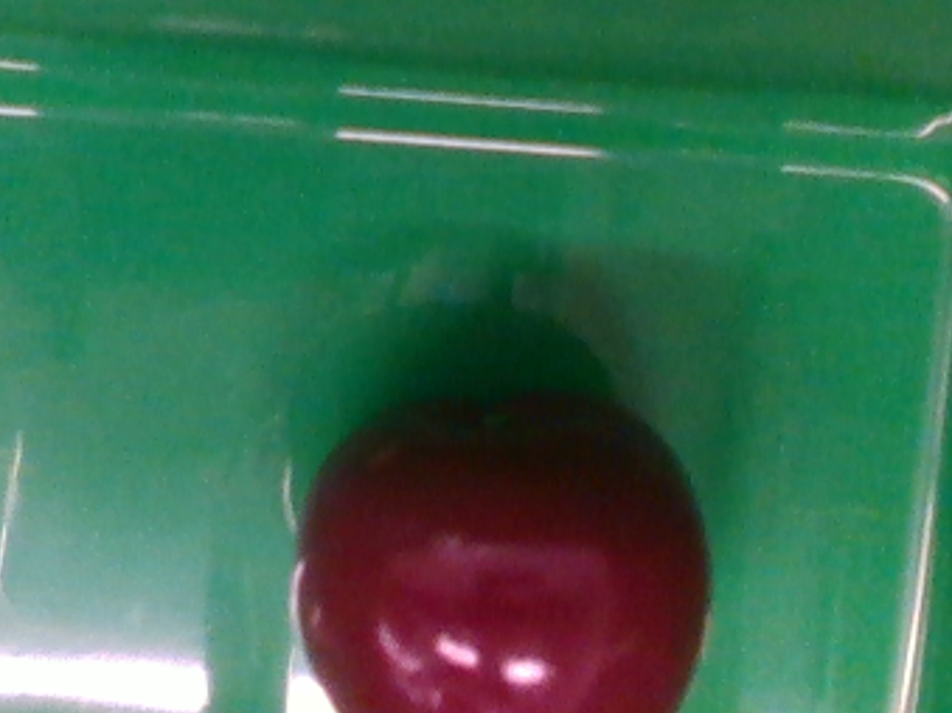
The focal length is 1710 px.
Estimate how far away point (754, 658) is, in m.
0.254
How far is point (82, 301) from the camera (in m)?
0.234
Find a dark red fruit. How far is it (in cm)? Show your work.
Location: (504, 554)
Endpoints: (299, 600), (709, 600)
Span in pixels = 709 - 299 = 410 px
Actual span ~ 5.1 cm
Distance from the camera = focal length * actual span / span in pixels = 1710 * 5.1 / 410 = 21.3 cm
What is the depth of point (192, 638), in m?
0.244
